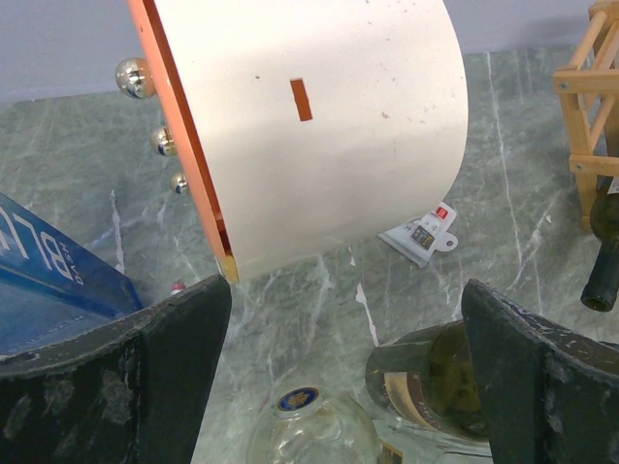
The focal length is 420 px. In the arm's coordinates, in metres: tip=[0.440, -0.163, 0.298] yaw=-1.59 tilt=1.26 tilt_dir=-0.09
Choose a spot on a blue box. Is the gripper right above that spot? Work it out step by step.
Blue box: at (38, 291)
Where the gripper would land: (291, 353)
Gap right in the picture ≈ -0.140 m
Gap up in the picture ≈ 0.008 m
Picture right, in the arm's axes = (cos(yaw), sin(yaw)) = (cos(-1.59), sin(-1.59)) = (-0.019, -1.000)
Picture up, in the arm's axes = (-sin(yaw), cos(yaw)) = (1.000, -0.019)
Move = gap right × picture right + gap up × picture up = -0.140 × (-0.019, -1.000) + 0.008 × (1.000, -0.019) = (0.011, 0.140) m
Goal = tip + move = (0.440, -0.163) + (0.011, 0.140) = (0.451, -0.023) m
Length of the move = √(0.011² + 0.140²) = 0.140 m
Lined up (within 0.02 m)? 0.140 ≥ 0.02, so no
